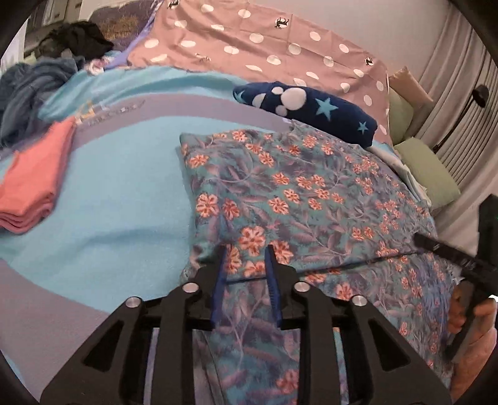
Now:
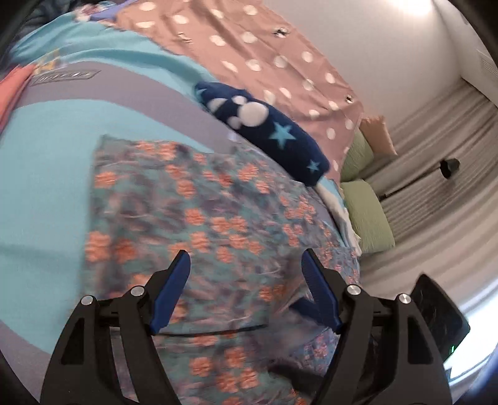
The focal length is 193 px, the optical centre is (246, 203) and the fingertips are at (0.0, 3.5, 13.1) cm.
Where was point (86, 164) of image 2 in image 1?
[173, 159]
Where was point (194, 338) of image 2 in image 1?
[307, 274]
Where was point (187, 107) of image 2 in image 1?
[237, 106]
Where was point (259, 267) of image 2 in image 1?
[346, 213]
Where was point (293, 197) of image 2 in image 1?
[355, 157]
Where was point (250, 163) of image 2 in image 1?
[309, 135]
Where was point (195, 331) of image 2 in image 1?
[306, 267]
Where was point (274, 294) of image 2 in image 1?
[365, 235]
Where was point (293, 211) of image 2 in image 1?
[359, 167]
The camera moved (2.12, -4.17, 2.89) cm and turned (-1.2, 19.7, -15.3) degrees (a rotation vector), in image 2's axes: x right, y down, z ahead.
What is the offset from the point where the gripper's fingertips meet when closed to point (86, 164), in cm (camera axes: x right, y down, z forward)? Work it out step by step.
Same point in image 1: (173, 159)
Lens distortion: too large to triangulate
Estimated depth ≈ 12.0 cm
Right of the camera ≈ -13.8 cm
Down from the camera ≈ -3.3 cm
Offset = (right, down, depth) − fingertips = (-13.8, -3.3, 12.0) − (0.0, 3.5, 13.1) = (-13.8, -6.8, -1.1) cm
If I closed now, would that point be between the fingertips? no
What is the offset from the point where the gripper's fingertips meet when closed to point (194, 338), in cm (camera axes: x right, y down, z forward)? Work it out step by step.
Same point in image 1: (307, 274)
Lens distortion: too large to triangulate
Estimated depth ≈ 11.1 cm
Right of the camera ≈ -3.8 cm
Down from the camera ≈ 9.8 cm
Offset = (right, down, depth) − fingertips = (-3.8, 9.8, 11.1) − (0.0, 3.5, 13.1) = (-3.8, 6.3, -2.0) cm
If I closed now, would that point be between the fingertips? no
